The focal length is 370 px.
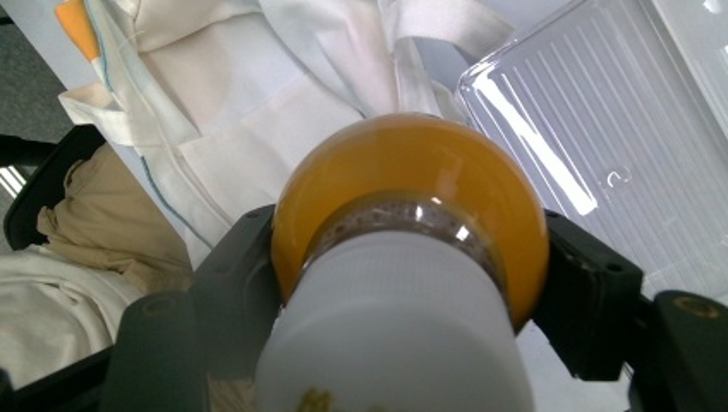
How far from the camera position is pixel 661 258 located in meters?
0.296

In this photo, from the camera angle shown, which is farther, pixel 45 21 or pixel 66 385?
pixel 45 21

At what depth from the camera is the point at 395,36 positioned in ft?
0.624

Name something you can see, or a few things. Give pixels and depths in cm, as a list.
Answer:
- bottle (412, 198): 7.4 cm
- bag (239, 103): 32.6 cm

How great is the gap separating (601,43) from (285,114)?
25.0 centimetres

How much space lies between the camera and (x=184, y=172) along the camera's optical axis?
11.37 inches

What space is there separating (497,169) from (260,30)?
0.294m

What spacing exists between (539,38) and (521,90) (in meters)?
0.039

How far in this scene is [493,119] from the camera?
0.966ft

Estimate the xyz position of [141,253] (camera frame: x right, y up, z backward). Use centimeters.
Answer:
(-28.3, -6.1, -47.3)

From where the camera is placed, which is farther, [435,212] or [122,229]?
[122,229]

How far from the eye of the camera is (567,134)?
0.288 meters

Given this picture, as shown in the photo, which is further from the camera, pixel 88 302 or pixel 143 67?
pixel 88 302

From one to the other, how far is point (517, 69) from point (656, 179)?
137 millimetres

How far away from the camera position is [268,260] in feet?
0.284

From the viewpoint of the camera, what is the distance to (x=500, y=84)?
289 mm

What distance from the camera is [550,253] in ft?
0.279

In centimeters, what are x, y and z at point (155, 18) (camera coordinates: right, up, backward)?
(-16.2, 14.7, -28.9)
